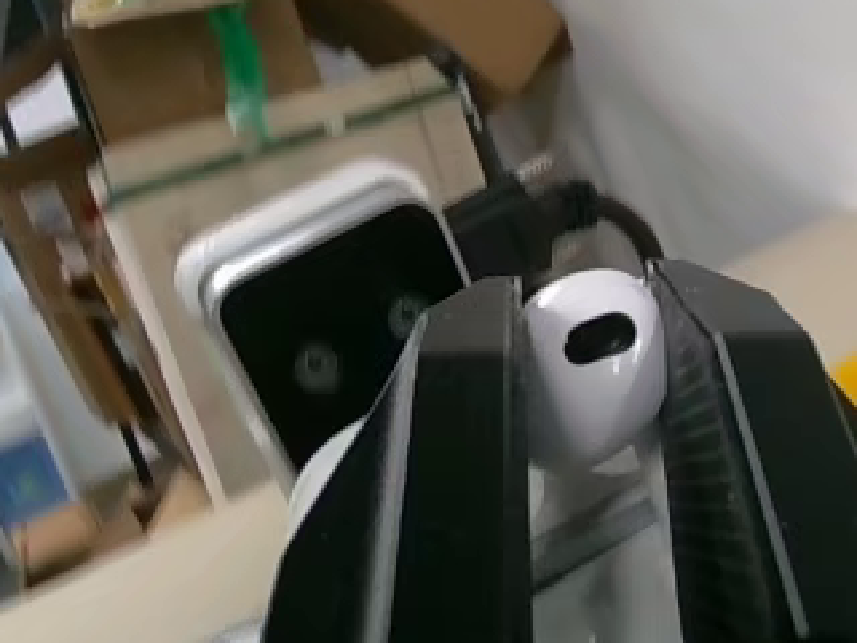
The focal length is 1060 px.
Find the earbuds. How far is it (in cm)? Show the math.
Position in the image: (595, 357)
Opposite edges: (592, 272), (600, 462)
Apparent size = sqrt((600 - 592)**2 + (462 - 272)**2) = 190 px
Real size ~ 1.7 cm
Depth = focal length * real size / apparent size = 1060 * 1.7 / 190 = 9.5 cm
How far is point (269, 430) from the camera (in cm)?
17.5
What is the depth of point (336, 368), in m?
0.18
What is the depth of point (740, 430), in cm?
7.0
